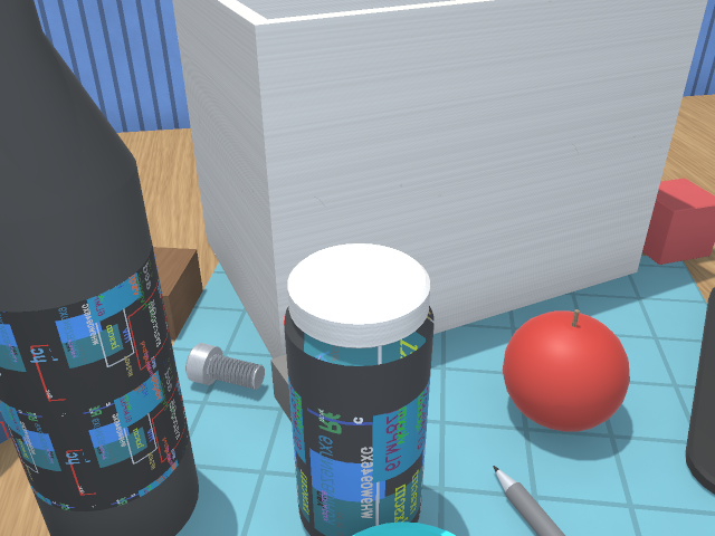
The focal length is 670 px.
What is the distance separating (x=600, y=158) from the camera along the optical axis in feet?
1.494

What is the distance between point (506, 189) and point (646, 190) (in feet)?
0.430

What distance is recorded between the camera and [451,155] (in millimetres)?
400

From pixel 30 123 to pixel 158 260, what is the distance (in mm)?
273

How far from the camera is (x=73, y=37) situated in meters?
0.753

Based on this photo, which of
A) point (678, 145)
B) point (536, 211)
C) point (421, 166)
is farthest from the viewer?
point (678, 145)

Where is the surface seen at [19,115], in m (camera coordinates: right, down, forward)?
(-0.110, -0.050, 0.218)

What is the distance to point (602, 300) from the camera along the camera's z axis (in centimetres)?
50.4

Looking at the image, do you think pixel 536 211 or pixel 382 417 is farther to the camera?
pixel 536 211

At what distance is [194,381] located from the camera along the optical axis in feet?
1.380

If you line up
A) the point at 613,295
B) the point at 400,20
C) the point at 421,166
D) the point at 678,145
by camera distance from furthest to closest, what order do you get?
the point at 678,145 → the point at 613,295 → the point at 421,166 → the point at 400,20

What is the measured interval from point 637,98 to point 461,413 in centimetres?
23.8

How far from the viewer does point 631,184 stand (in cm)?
48.3

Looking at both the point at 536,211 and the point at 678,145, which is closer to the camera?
the point at 536,211

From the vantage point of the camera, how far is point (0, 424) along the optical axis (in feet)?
1.257

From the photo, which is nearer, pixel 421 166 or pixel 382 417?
pixel 382 417

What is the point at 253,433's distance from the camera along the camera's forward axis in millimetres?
391

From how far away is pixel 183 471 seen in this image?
12.92 inches

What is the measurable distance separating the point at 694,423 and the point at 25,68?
1.239 feet

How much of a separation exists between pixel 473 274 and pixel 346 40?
19.0 cm

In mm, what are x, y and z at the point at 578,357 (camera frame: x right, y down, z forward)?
(118, 48, 356)

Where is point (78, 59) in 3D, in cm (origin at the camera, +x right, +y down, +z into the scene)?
(-31.9, -23.9, 76.6)

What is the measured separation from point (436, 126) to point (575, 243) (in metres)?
0.167
